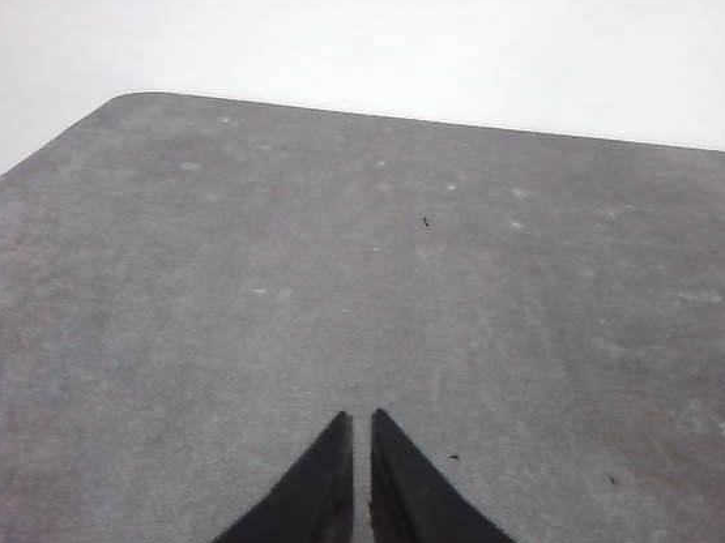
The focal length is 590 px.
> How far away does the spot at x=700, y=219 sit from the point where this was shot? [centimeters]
Around 54.4 centimeters.
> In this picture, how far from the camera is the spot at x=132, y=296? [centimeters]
Around 35.8 centimeters.
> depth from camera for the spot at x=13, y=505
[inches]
Around 9.1 inches.
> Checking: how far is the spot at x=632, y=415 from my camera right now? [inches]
Around 12.2 inches.
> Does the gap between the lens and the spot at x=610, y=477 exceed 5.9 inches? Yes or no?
Yes.
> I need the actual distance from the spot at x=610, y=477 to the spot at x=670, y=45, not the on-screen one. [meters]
Around 0.583 meters.
